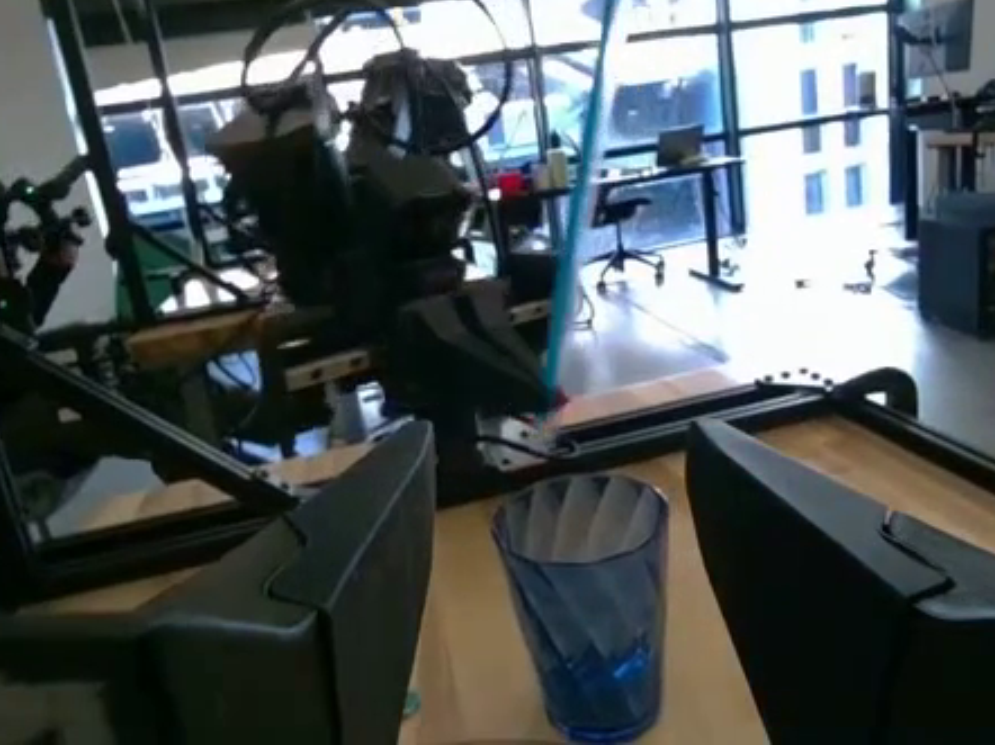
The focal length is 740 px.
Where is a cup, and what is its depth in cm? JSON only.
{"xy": [577, 588], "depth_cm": 33.1}
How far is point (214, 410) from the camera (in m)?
1.62
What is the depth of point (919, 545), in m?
0.07
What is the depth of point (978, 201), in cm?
317.0
